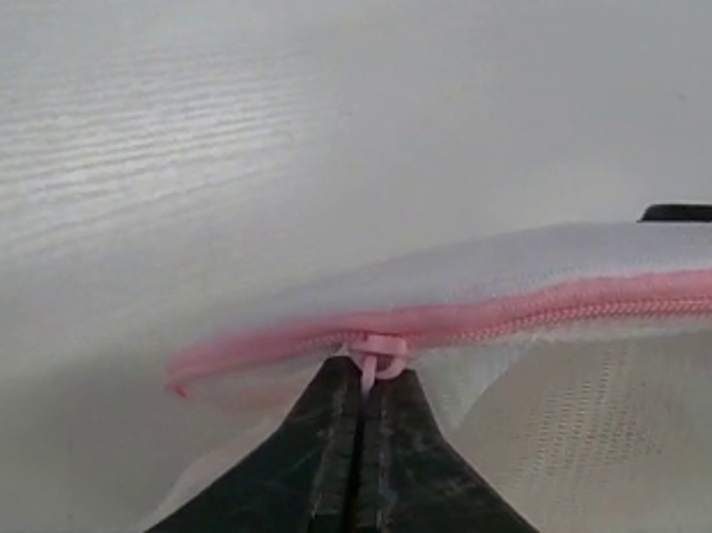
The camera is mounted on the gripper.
depth of the surface at [667, 33]
44.7 centimetres.
How far into the scene is the surface at [538, 83], counting from the camera?
39.1 centimetres.
Find the distance between the surface at [582, 102] and the surface at [86, 302].
24.3 centimetres.
Judging from the image, how far is the surface at [538, 83] from the surface at [357, 456]?
31.7 centimetres.
Estimate the distance from the camera to the surface at [492, 187].
37.2 centimetres.
Depth order question: does the surface at [357, 456] come after the surface at [86, 302] going away from the camera?
No.
